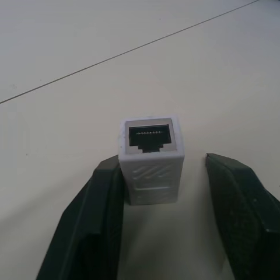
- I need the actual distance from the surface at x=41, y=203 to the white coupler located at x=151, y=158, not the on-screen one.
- 5.0 cm.
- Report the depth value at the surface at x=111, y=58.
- 15.6 cm.
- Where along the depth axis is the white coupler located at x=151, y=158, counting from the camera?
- 7.4 cm.
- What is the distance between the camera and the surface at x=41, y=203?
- 9.3 cm.
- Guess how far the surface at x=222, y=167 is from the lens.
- 8.7 cm.
